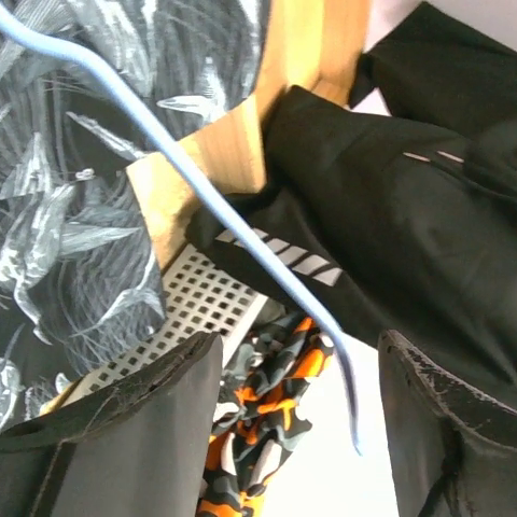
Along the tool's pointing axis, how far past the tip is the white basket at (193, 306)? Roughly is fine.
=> approx. 16cm
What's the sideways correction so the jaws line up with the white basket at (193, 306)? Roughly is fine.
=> left 10cm
